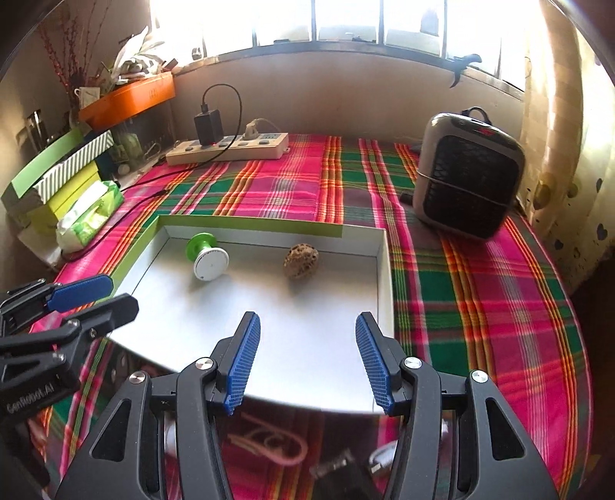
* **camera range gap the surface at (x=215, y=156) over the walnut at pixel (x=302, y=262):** 19.1 cm.
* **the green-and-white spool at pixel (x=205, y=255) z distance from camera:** 18.6 cm.
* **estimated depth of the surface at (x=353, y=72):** 37.0 cm.
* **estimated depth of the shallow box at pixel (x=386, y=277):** 16.9 cm.
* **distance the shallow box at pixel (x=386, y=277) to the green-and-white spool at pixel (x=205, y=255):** 14.6 cm.
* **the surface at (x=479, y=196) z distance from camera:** 18.4 cm.
